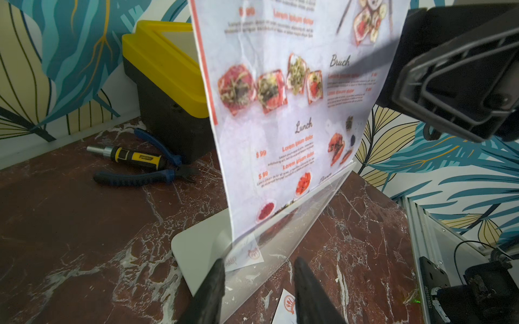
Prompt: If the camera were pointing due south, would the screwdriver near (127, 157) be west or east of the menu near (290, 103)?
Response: East

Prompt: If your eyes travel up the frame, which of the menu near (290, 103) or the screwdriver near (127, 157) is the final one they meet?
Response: The menu

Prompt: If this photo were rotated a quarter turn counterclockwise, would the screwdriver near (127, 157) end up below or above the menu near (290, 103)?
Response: Below

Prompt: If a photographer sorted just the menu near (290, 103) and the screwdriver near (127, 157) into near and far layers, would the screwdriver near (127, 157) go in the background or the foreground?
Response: The background

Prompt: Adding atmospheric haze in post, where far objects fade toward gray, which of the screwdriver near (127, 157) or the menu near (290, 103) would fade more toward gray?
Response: The screwdriver

